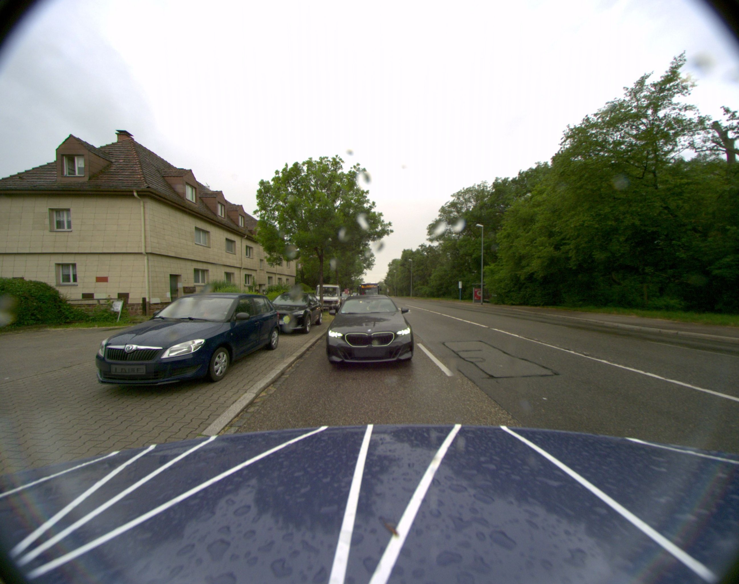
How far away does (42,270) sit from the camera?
1275 cm

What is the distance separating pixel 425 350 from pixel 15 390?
7.94 m

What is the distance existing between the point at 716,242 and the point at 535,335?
1212 cm

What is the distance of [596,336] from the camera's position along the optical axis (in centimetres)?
957

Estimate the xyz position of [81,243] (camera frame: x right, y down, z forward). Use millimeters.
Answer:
(-14066, -2469, 12607)

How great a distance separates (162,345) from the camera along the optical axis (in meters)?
3.79

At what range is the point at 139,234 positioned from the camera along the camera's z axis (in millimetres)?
12706

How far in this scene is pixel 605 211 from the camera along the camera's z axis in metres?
13.8

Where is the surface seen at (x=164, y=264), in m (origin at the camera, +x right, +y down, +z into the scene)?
(-11.09, -1.65, 13.94)

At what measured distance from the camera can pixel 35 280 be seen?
41.9ft

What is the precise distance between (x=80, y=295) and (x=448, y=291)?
51.5m

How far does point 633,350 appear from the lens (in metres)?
7.02

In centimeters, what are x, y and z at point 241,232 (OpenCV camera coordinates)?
(-1072, -514, 2156)

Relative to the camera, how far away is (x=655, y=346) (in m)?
7.64

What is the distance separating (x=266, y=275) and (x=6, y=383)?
24510mm

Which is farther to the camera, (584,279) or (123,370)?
(584,279)

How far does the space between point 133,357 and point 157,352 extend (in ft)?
0.85

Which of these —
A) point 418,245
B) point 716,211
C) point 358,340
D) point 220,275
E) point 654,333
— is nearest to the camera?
point 358,340

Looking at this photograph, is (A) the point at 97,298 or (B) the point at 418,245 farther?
(B) the point at 418,245

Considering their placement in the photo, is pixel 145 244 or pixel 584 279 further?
pixel 584 279

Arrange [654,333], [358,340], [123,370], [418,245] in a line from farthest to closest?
[418,245], [654,333], [358,340], [123,370]

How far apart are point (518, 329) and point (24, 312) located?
19.8 meters

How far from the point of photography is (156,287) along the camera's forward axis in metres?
13.4
